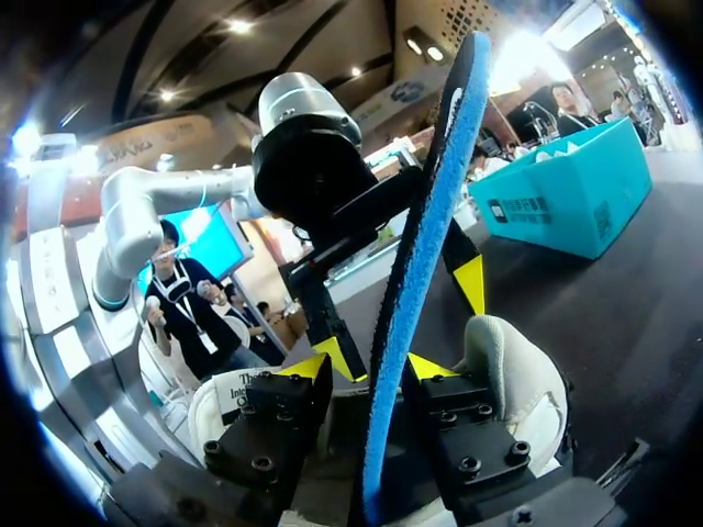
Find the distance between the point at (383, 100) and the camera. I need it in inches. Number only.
207.3
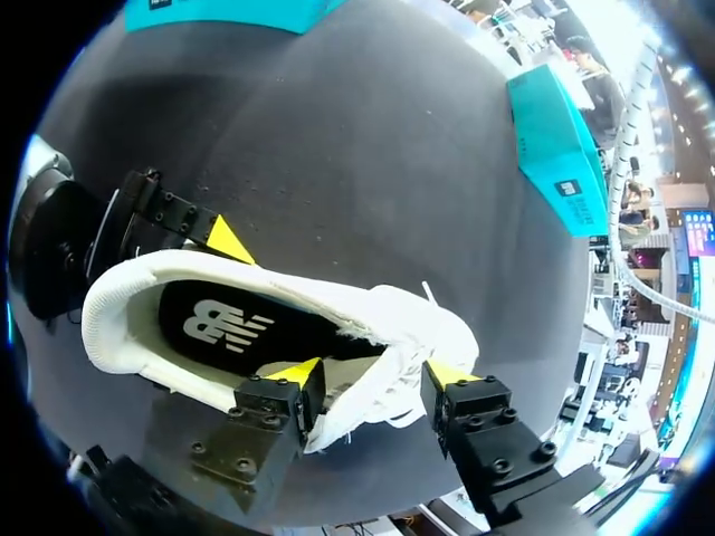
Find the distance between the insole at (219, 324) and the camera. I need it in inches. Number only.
4.9
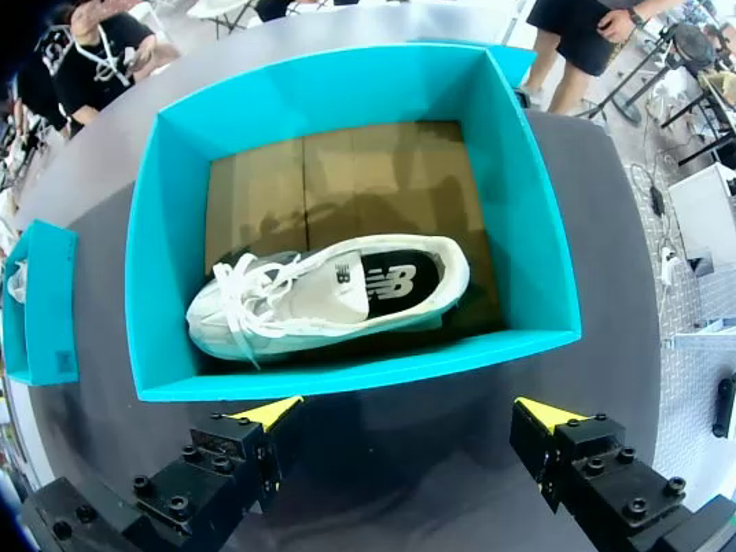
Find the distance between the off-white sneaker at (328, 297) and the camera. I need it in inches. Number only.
9.1
